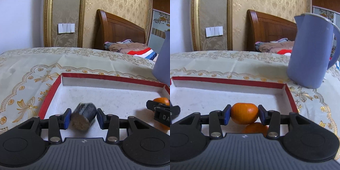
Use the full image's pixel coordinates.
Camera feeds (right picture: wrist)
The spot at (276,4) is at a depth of 1.129 m.
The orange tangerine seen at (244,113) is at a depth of 0.117 m.
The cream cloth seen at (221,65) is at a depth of 0.360 m.
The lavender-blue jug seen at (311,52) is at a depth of 0.246 m.
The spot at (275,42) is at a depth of 1.215 m.
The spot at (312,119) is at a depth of 0.187 m.
